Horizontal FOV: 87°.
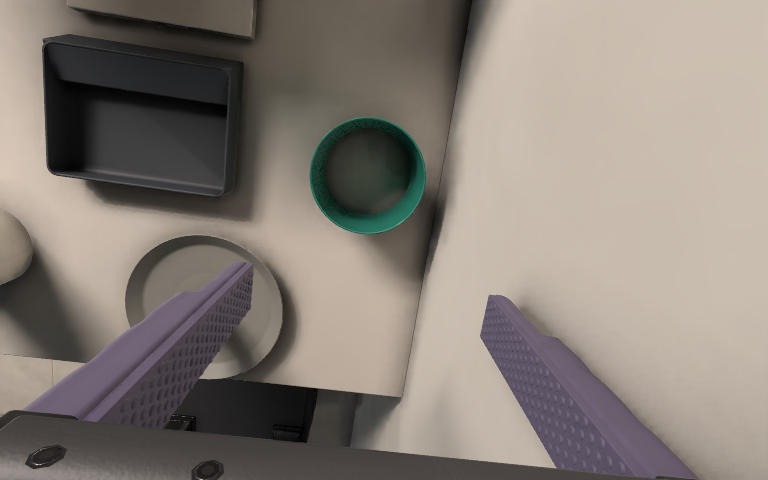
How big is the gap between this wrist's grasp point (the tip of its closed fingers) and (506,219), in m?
0.098

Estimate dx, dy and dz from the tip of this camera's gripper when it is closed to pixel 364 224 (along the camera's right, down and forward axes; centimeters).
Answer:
(-1.4, -4.7, 21.8)

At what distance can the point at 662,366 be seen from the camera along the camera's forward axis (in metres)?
0.110

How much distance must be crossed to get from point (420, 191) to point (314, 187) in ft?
0.336

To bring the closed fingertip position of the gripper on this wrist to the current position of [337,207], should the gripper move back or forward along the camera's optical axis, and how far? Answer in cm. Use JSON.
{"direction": "forward", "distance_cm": 23.7}

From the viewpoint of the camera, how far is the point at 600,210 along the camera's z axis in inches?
5.83

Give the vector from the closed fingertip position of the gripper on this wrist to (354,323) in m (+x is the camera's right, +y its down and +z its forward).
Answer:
(-0.030, 0.072, 0.295)

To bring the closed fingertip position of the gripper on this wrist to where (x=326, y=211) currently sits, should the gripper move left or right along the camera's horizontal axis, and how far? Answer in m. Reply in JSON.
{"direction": "left", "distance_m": 0.049}

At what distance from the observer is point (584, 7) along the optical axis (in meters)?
0.181

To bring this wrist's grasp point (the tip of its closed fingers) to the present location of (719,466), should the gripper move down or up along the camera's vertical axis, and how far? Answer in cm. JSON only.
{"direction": "down", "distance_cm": 1.9}

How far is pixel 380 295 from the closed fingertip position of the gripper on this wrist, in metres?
0.290

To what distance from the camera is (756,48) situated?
0.311 ft

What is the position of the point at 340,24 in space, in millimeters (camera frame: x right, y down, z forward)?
(-46, -226, 424)

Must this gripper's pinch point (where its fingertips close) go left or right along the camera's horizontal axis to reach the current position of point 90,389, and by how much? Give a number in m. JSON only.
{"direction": "left", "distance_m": 0.060}

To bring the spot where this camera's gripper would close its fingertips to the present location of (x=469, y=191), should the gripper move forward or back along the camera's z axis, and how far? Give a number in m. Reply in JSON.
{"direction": "forward", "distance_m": 0.128}

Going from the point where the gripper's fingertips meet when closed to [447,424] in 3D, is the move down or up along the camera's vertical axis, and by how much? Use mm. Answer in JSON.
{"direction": "down", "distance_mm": 109}

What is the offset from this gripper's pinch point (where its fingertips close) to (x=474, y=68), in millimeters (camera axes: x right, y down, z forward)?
(91, -190, 169)

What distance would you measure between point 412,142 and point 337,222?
0.104m

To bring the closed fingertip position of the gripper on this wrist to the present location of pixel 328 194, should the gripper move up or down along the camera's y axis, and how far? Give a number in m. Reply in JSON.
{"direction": "up", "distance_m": 0.081}

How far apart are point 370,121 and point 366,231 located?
0.347 ft
